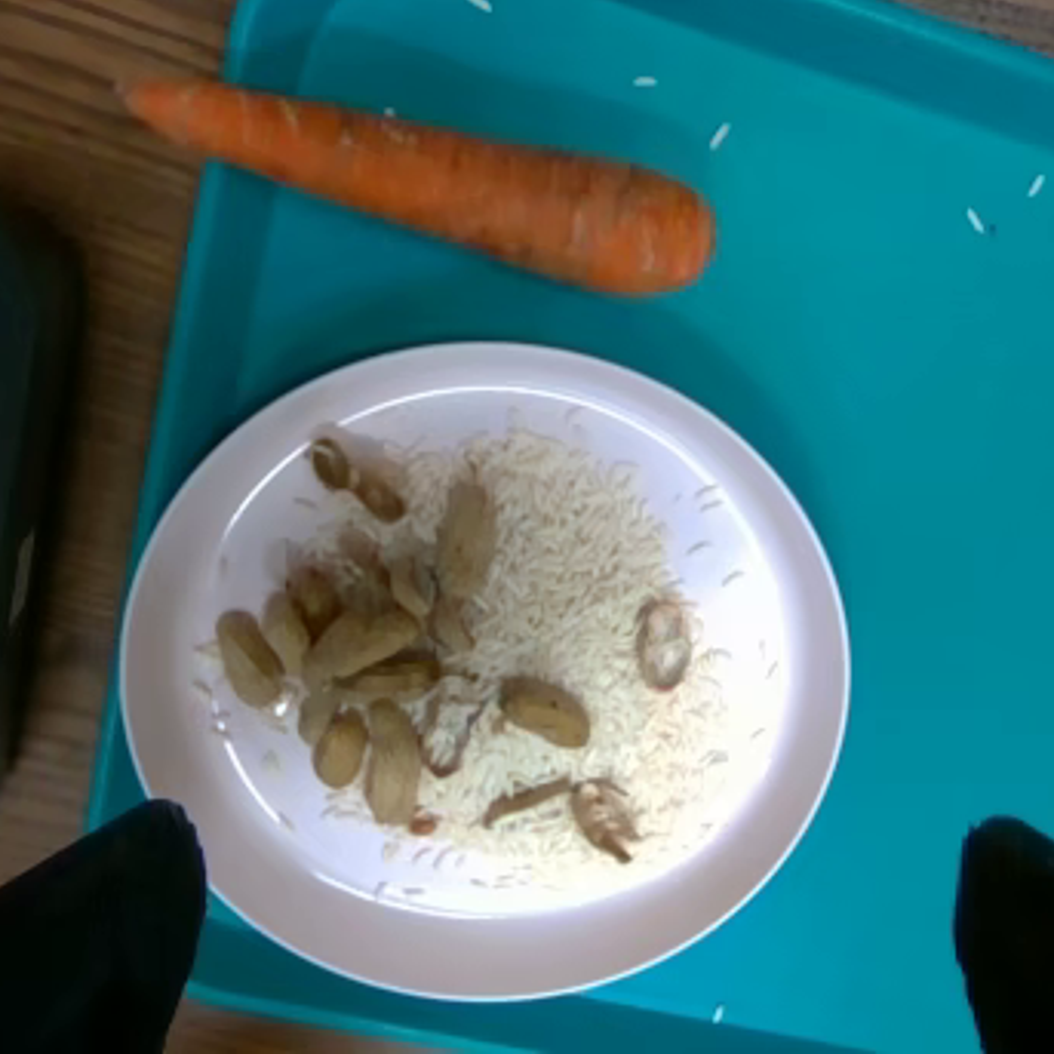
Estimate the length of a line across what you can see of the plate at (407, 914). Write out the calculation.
Actual size ≈ 18.6 cm
Opposite edges: (121, 671), (846, 671)
Size in the image = 846 - 121 = 725 px
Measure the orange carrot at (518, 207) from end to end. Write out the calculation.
Actual size ≈ 12.0 cm
Opposite edges: (168, 138), (710, 246)
Size in the image = √((710 - 168)² + (246 - 138)²) = 553 px
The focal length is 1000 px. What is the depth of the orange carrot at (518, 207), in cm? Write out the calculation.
Depth = focal length × actual size / size in the image = 1000 × 12.0 / 553 = 21.7 cm
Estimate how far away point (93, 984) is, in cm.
7.6
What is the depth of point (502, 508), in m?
0.254
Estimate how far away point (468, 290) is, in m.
0.247
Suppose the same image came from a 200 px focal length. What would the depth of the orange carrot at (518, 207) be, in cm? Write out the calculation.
Depth = focal length × actual size / size in the image = 200 × 12.0 / 553 = 4.3 cm
